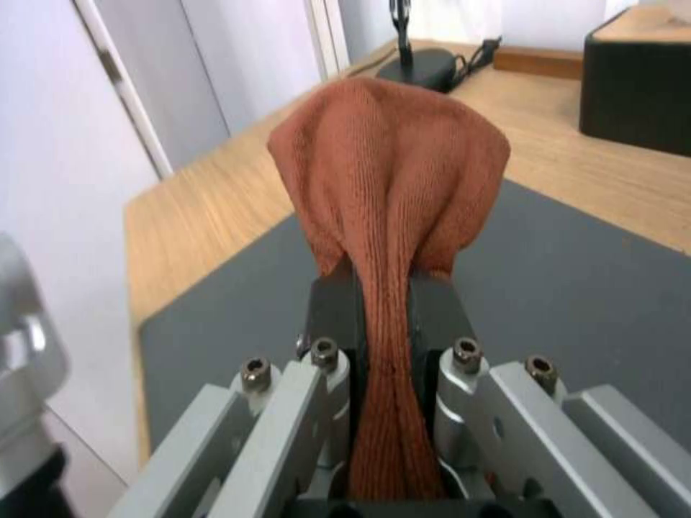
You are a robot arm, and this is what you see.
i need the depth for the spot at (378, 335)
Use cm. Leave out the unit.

10.6

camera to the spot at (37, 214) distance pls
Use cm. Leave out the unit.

65.2

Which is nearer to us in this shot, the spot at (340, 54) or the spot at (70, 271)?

spot at (70, 271)

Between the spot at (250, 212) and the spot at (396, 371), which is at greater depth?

spot at (250, 212)

